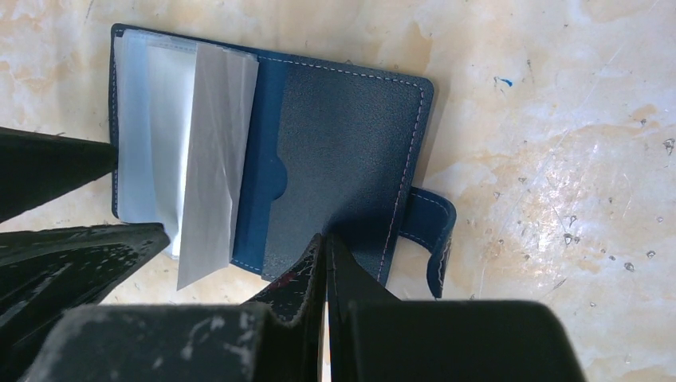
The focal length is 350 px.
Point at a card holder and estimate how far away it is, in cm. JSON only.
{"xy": [341, 113], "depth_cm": 13.9}
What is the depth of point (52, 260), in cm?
11.3
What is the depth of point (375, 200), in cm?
14.1
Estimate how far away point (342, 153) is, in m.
0.14
